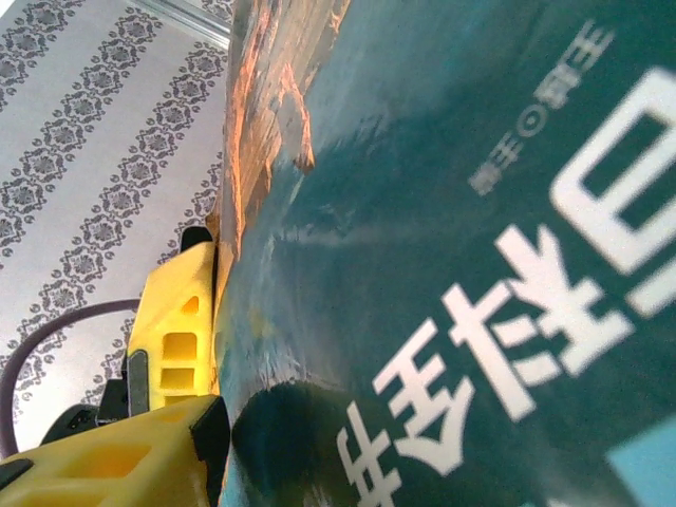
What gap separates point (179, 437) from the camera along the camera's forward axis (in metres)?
0.071

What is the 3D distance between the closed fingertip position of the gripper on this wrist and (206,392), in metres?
0.060

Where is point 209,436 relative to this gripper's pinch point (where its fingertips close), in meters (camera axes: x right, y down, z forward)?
(-0.026, 0.000, -0.011)

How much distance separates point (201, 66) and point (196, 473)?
817 mm

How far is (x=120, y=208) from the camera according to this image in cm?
68.6

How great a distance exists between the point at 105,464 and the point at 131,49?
844 millimetres

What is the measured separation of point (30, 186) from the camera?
661 millimetres

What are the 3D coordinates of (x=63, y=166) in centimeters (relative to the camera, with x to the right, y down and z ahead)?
(-45.2, -15.1, 67.7)

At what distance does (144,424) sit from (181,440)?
0.40 inches

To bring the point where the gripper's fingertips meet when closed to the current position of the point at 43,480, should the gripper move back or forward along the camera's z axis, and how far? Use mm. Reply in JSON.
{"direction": "back", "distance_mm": 34}

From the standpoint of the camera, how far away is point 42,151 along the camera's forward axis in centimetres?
67.4

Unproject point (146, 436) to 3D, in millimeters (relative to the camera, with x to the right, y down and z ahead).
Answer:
(-33, 31, 71)

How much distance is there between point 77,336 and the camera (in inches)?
25.24

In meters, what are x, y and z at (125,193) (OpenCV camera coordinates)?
(-0.357, -0.108, 0.692)

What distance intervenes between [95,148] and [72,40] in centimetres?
20.1

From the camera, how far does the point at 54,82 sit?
2.282ft

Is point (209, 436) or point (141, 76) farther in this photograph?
point (141, 76)

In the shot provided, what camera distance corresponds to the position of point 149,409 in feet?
0.428

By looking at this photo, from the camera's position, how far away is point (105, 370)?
642 mm

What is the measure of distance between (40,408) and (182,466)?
715 mm

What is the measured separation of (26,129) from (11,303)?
285mm

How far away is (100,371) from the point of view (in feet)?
2.101

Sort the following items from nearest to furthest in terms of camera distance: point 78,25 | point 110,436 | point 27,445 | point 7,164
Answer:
1. point 110,436
2. point 27,445
3. point 7,164
4. point 78,25

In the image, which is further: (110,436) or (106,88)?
(106,88)

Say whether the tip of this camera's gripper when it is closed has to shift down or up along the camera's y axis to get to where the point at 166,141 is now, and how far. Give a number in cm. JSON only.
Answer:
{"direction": "up", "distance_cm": 24.0}

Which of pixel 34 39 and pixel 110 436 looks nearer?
pixel 110 436

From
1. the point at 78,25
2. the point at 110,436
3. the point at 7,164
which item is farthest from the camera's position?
the point at 78,25
